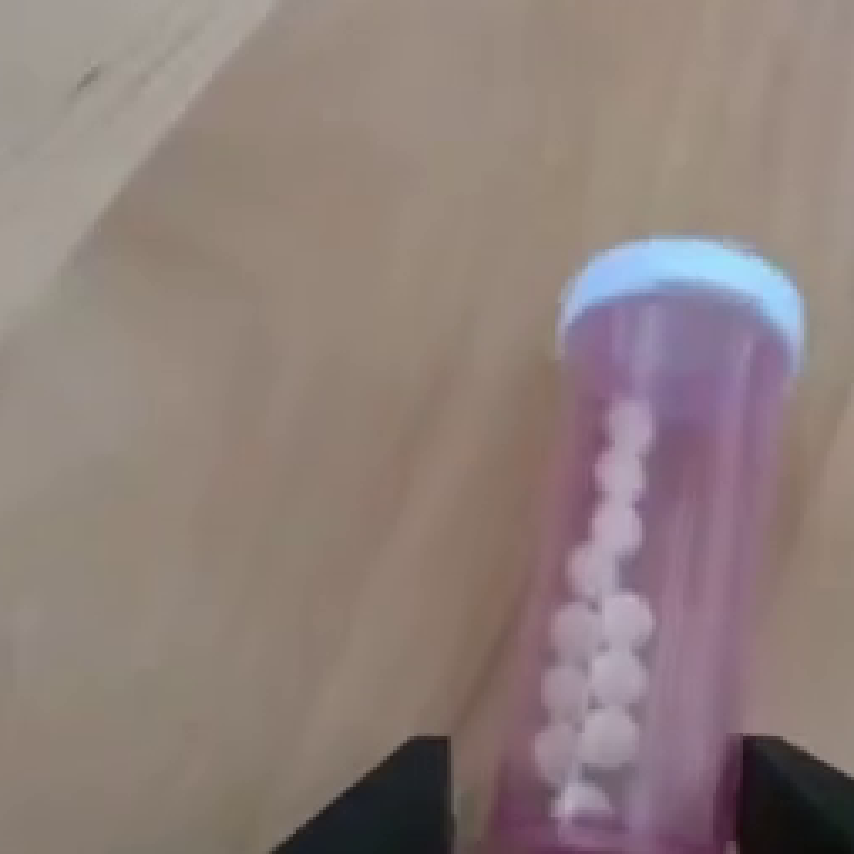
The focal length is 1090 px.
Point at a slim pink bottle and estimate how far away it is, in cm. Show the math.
Position in the image: (677, 334)
Edge pixels: (547, 542), (753, 571)
Size in the image = √((753 − 547)² + (571 − 542)²) = 208 px
Real size ≈ 2.1 cm
Distance from the camera = focal length × real size / size in the image = 1090 × 2.1 / 208 = 11.0 cm
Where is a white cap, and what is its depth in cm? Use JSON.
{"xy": [670, 263], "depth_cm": 10.9}
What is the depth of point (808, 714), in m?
0.121
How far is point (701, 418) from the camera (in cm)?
11.1
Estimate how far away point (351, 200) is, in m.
0.140
